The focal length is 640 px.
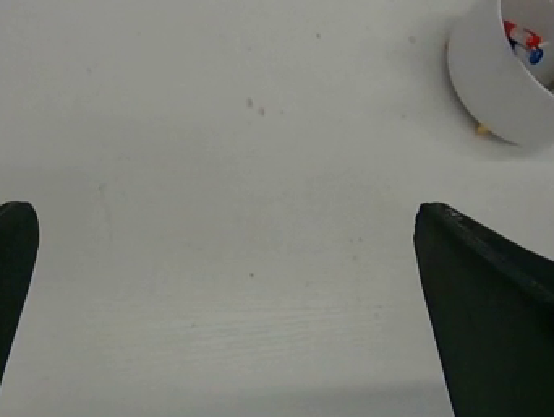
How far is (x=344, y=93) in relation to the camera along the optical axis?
0.534 meters

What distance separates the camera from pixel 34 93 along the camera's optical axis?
439mm

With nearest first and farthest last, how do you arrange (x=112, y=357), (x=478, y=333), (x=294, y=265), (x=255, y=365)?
(x=478, y=333) < (x=112, y=357) < (x=255, y=365) < (x=294, y=265)

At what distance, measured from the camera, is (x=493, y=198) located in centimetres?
55.7

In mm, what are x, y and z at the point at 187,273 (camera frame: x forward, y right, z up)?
(442, -63, -44)

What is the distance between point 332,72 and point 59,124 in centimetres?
23.1

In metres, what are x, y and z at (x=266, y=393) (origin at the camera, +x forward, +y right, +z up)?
(0.439, -0.008, -0.123)

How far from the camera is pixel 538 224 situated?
22.30 inches

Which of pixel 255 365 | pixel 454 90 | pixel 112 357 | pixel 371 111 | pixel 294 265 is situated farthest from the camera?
pixel 454 90

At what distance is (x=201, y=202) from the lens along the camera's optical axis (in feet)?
1.510

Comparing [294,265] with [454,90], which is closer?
[294,265]

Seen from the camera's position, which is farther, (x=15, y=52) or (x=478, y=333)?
(x=15, y=52)

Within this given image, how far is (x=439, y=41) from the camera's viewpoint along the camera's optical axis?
592 mm

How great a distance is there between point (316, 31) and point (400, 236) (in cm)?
18.9

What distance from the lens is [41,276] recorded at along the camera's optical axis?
0.407 metres

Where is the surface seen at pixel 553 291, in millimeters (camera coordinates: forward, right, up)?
(93, 39, -12)

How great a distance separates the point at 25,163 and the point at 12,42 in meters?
0.094

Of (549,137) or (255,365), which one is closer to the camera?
(255,365)

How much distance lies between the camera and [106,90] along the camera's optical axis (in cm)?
45.8

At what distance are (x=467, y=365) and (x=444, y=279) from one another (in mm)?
19

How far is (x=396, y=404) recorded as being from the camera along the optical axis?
470 millimetres

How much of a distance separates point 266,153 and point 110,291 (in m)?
0.157

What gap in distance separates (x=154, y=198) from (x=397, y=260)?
195 mm
